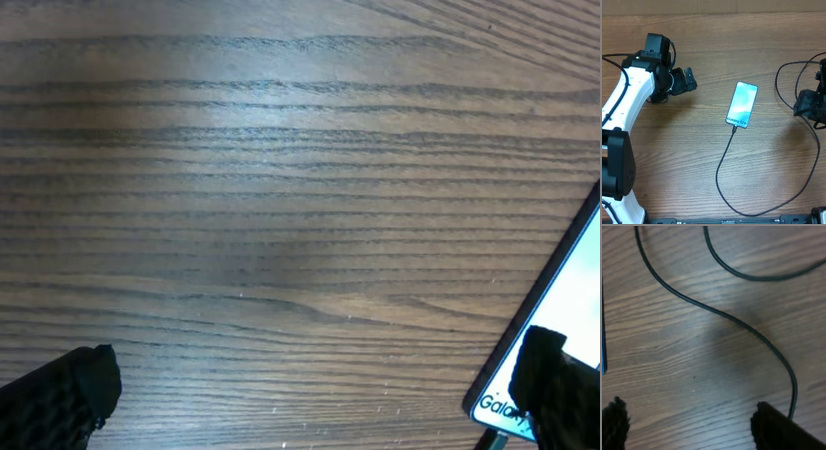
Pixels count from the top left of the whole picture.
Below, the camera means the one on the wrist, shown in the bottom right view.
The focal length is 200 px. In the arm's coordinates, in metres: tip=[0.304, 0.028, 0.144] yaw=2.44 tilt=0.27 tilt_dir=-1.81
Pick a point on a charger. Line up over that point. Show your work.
Charger: pixel (754, 331)
Spot straight below the gripper: (711, 342)
Offset right in the image ≈ 0.048 m
Offset up in the image ≈ 0.016 m
Image right, in the arm's axes = (cos(yaw), sin(yaw)) = (cos(2.44), sin(2.44)) = (-0.764, 0.645)
Image up, in the arm's axes = (-sin(yaw), cos(yaw)) = (-0.645, -0.764)
Move = offset right × image right + offset up × image up = 0.048 × (-0.764, 0.645) + 0.016 × (-0.645, -0.764) = (-0.047, 0.019) m
Goal = tip + move = (0.304, 0.028) + (-0.047, 0.019) = (0.257, 0.047) m
Length of the move = √((-0.047)² + 0.019²) = 0.051 m
Already lined up (within 0.02 m)? 0.051 ≥ 0.02, so no
